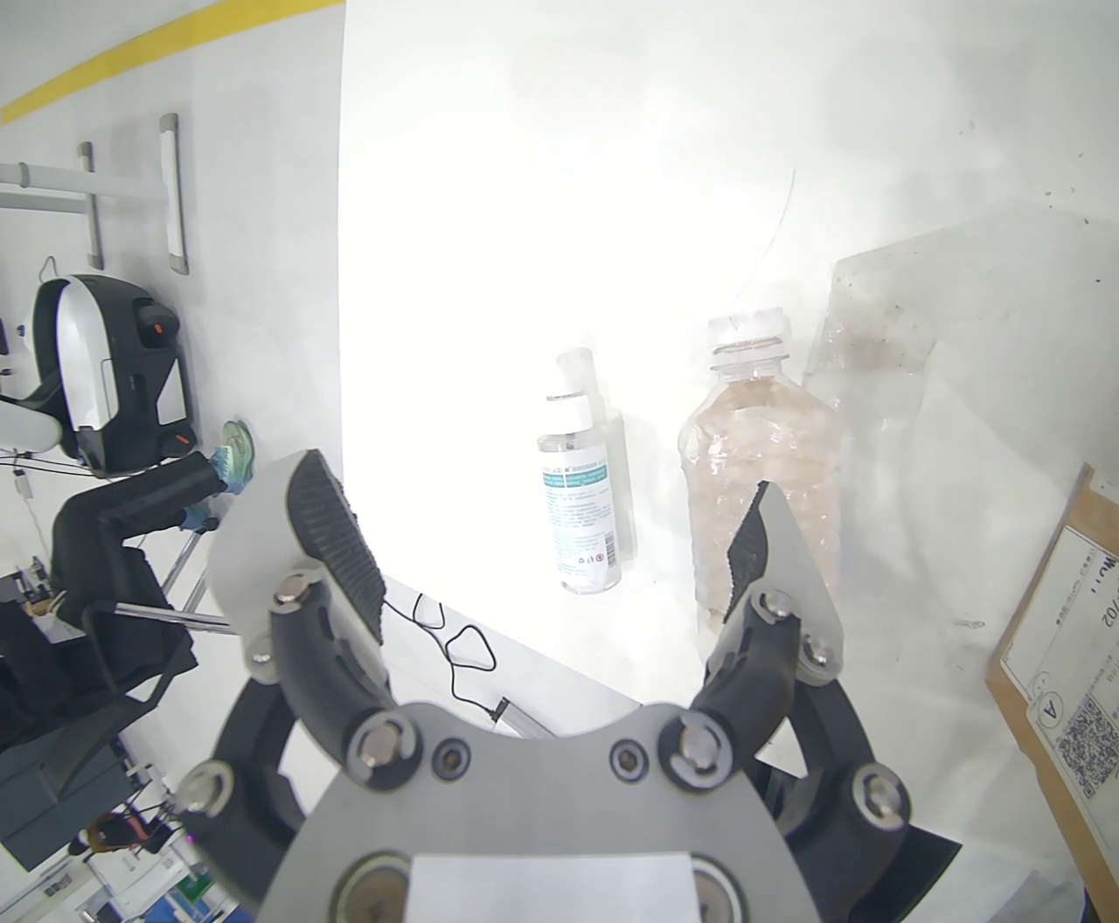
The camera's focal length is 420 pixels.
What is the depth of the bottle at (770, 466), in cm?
17.7
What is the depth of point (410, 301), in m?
0.282
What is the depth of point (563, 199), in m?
0.222
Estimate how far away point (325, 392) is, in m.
1.219
